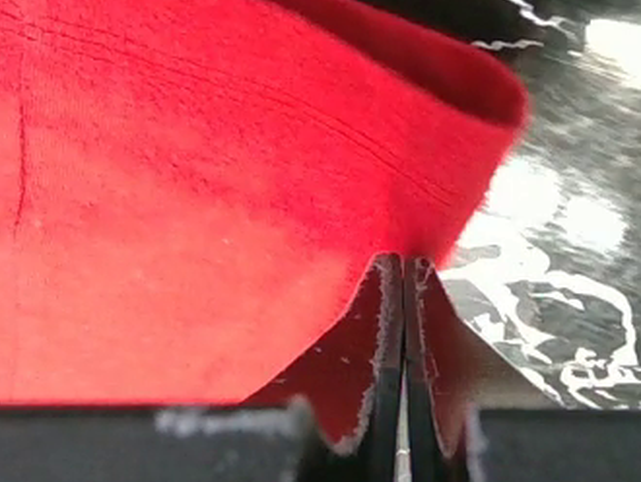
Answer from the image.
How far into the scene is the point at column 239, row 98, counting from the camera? Roughly 14.3 cm.
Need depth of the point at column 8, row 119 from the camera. Roughly 16.2 cm.
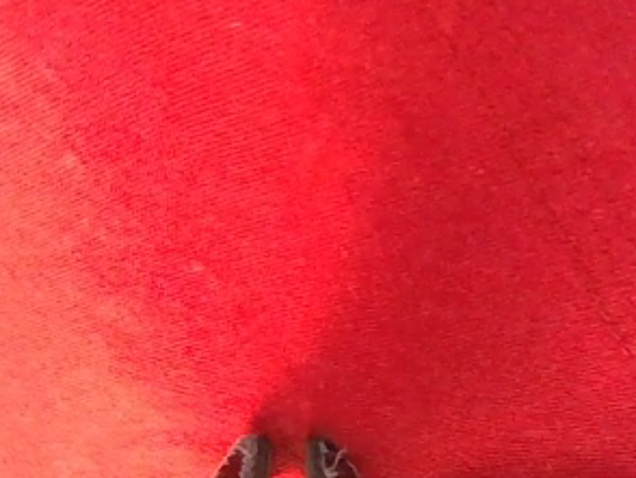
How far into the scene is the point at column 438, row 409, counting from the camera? Roughly 13.1 cm.
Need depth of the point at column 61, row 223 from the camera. Roughly 13.5 cm.
